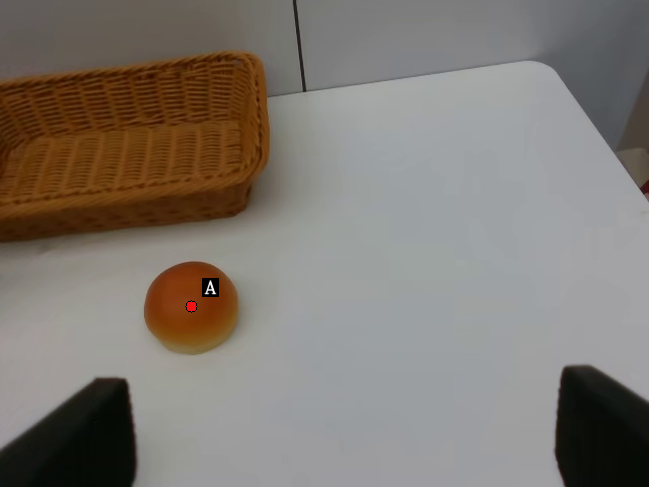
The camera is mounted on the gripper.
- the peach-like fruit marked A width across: 6.6 cm
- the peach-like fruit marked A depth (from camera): 42.2 cm
